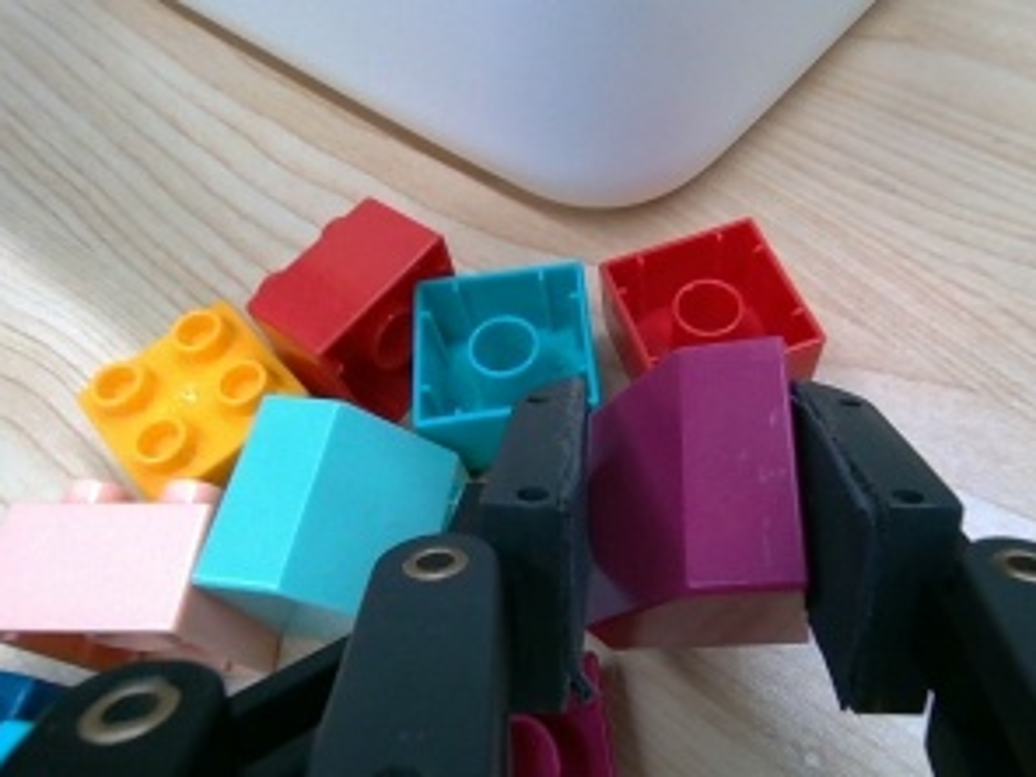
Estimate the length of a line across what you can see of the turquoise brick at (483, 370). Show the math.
True span ≈ 3.2 cm
Opposite edges: (416, 380), (593, 356)
Apparent span = sqrt((593 - 416)^2 + (380 - 356)^2) = 179 px
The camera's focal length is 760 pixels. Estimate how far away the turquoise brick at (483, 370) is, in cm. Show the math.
Distance = focal length * true span / apparent span = 760 * 3.2 / 179 = 13.6 cm
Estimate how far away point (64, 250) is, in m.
0.182
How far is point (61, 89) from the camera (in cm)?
21.2
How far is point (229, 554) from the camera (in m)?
0.108
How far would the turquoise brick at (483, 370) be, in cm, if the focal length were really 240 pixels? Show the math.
Distance = focal length * true span / apparent span = 240 * 3.2 / 179 = 4.3 cm
